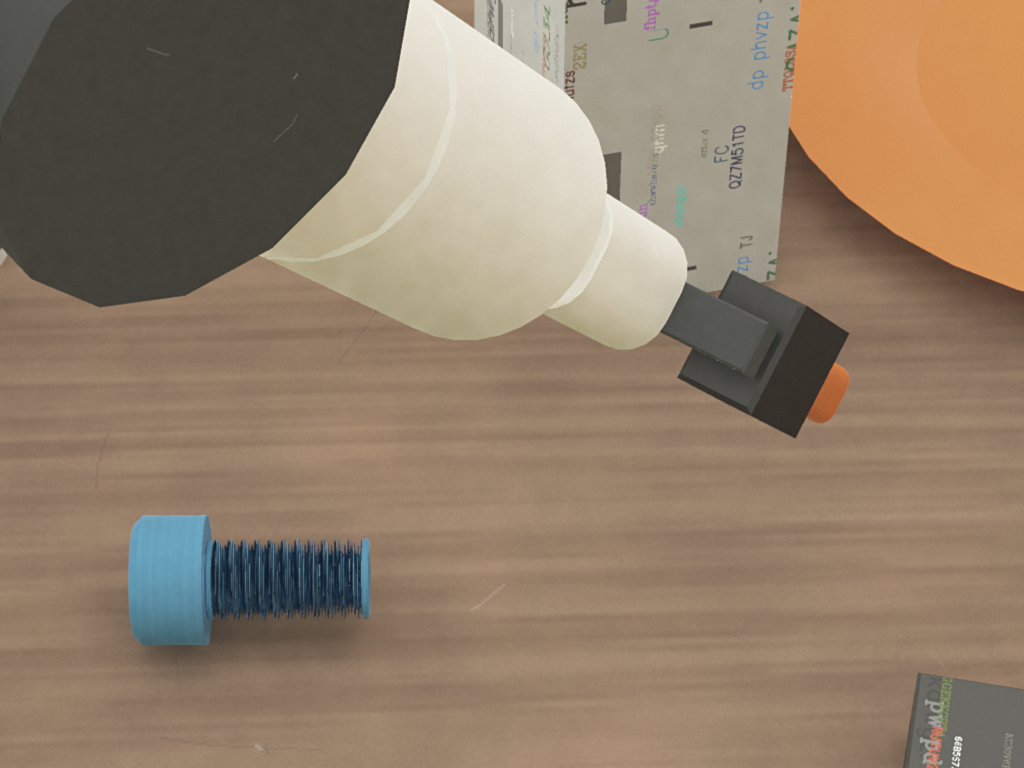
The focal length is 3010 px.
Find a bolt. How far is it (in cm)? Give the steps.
Location: (232, 579)
Edges: (128, 581), (370, 576)
Apparent size = √((370 − 128)² + (581 − 576)²) = 242 px
True size ≈ 5.7 cm
Depth = focal length × true size ÷ apparent size = 3010 × 5.7 ÷ 242 = 70.9 cm
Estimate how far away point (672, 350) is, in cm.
79.1
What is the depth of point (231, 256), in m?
0.420
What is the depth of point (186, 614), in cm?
70.5
